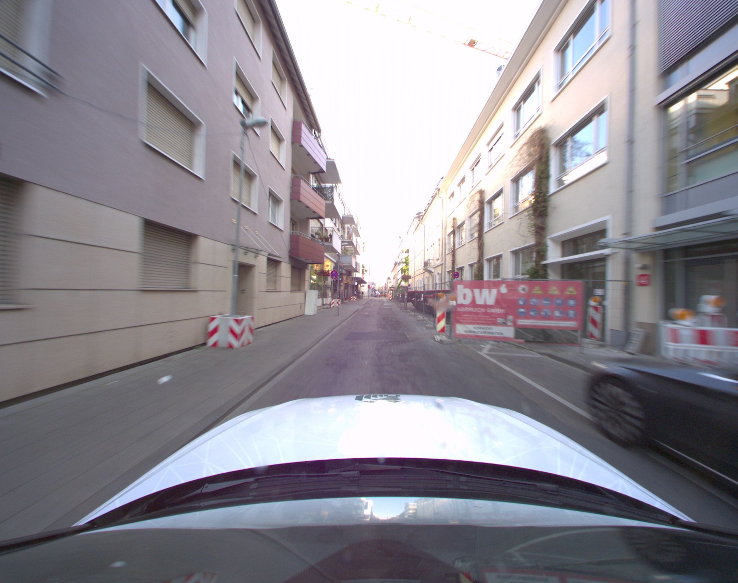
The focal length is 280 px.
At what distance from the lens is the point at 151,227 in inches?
223

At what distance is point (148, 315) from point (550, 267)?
13.5 metres

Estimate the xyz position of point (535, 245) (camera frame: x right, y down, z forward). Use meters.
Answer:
(6.99, -1.89, 12.00)

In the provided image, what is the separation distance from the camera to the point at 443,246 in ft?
101

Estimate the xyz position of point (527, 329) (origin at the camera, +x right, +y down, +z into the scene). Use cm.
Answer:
(442, 112, 796)

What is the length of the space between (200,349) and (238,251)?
265 cm

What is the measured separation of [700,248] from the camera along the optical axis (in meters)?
7.38

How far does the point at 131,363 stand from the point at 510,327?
8976 millimetres

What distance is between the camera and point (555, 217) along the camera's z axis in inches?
446

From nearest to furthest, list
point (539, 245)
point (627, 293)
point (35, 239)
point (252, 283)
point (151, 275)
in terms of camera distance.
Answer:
point (35, 239), point (151, 275), point (627, 293), point (252, 283), point (539, 245)

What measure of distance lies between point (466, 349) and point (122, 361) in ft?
25.0

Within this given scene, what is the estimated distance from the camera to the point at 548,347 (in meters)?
8.79

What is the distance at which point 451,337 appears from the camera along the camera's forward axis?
888 cm

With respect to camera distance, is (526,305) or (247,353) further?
(526,305)

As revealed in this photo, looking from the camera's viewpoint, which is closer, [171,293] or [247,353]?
[171,293]

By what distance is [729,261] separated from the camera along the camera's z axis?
5731 millimetres

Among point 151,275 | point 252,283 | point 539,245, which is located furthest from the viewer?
point 539,245

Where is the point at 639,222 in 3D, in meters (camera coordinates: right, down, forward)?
(7.25, -1.82, 7.54)

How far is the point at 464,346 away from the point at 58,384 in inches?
337

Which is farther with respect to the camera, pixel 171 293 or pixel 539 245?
pixel 539 245

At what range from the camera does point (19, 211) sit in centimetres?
362

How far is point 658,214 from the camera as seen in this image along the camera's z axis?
721 centimetres

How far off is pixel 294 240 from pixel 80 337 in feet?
32.2
